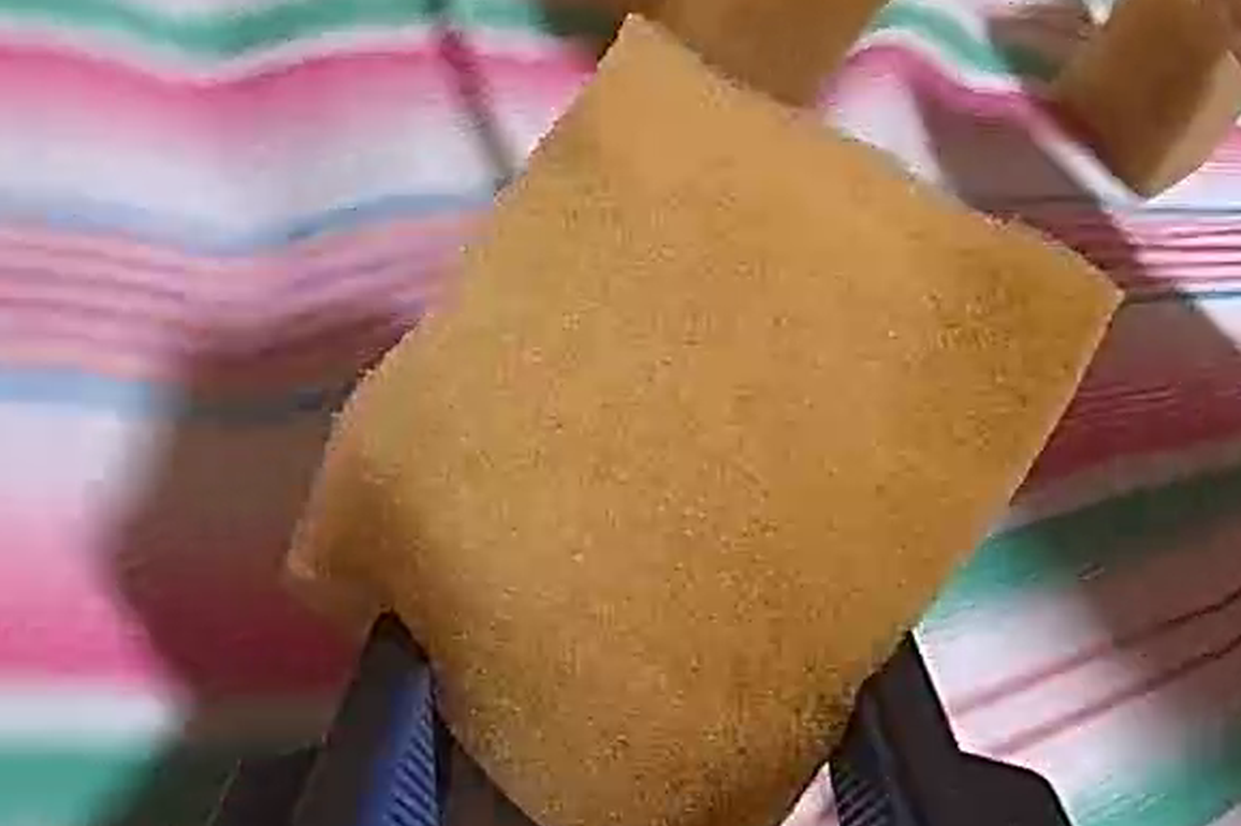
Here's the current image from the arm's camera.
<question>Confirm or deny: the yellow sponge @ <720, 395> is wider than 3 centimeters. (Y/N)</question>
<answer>Y</answer>
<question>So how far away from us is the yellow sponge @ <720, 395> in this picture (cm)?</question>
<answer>11.7 centimeters</answer>
